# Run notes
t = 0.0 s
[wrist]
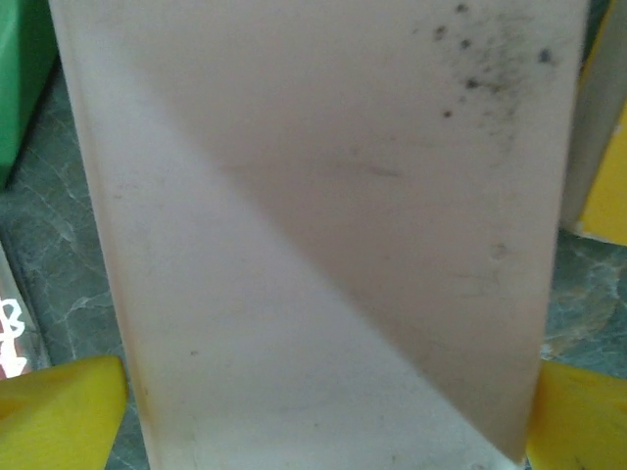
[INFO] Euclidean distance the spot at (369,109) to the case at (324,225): 2.2 cm
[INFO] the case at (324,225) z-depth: 7.1 cm
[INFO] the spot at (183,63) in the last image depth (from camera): 6.5 cm
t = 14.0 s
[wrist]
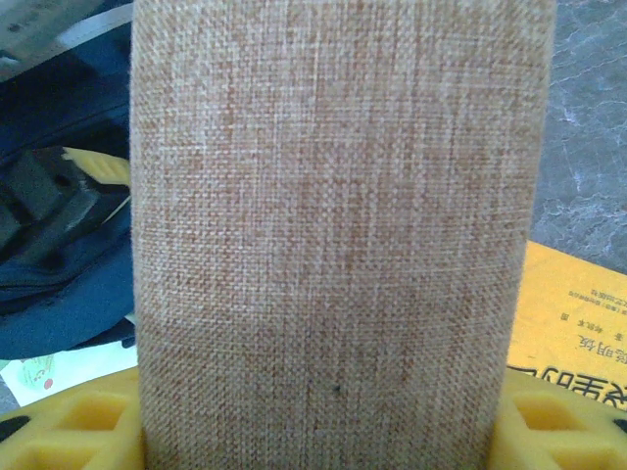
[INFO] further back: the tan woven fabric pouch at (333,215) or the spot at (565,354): the spot at (565,354)
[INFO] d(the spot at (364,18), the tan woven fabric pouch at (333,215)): 2.7 cm
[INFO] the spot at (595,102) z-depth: 23.0 cm
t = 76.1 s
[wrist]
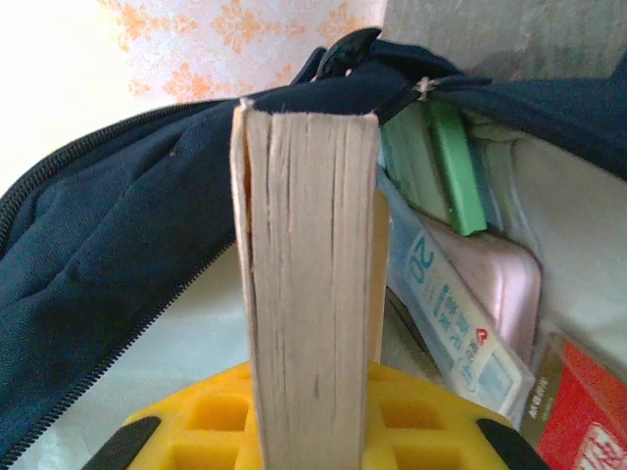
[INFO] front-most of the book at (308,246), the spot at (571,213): the book at (308,246)
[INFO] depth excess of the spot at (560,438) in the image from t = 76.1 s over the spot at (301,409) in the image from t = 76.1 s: 13.9 cm
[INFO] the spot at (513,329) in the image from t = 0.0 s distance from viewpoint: 7.5 cm
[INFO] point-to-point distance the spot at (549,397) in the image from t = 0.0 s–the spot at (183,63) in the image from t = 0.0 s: 9.6 cm
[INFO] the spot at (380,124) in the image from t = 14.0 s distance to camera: 5.3 cm
